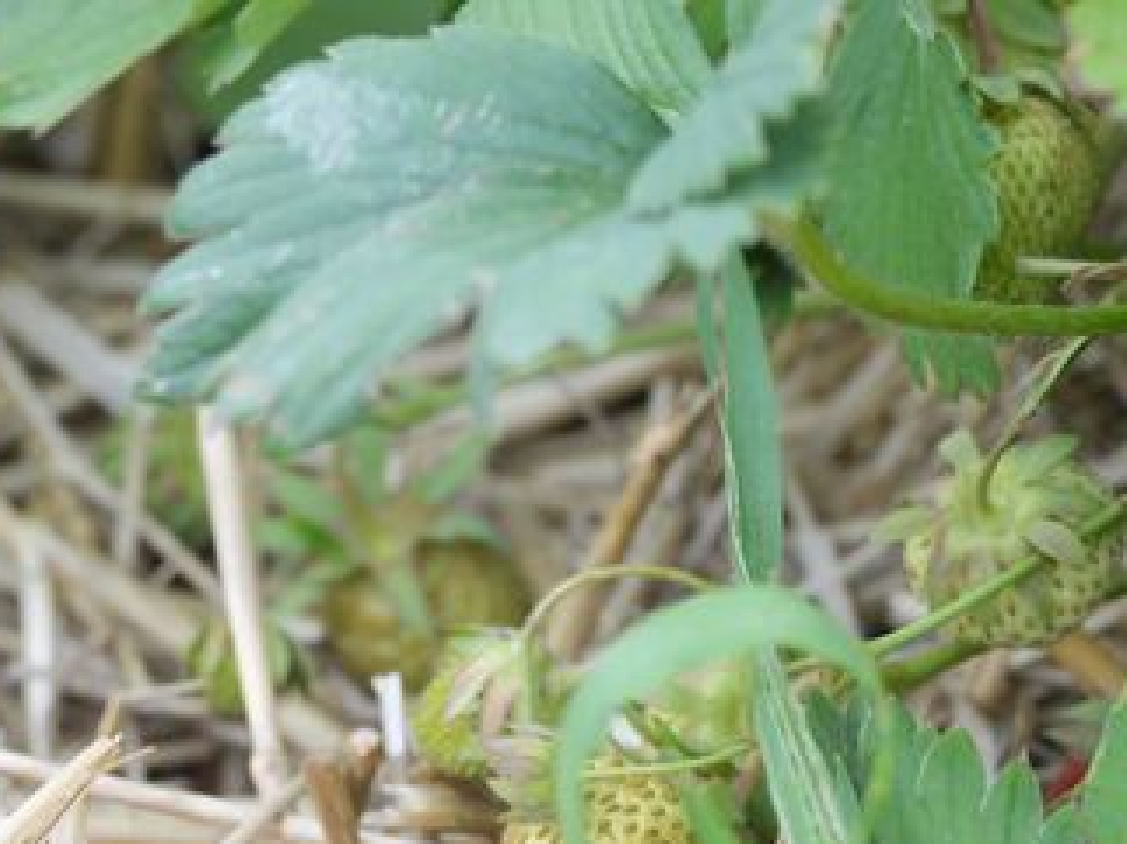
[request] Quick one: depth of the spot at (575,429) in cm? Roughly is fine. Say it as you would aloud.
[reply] Fifty-one centimetres
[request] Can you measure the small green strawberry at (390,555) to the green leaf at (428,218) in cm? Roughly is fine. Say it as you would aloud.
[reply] Fifteen centimetres
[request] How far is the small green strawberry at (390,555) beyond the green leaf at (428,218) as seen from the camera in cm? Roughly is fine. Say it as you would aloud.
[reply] Fifteen centimetres
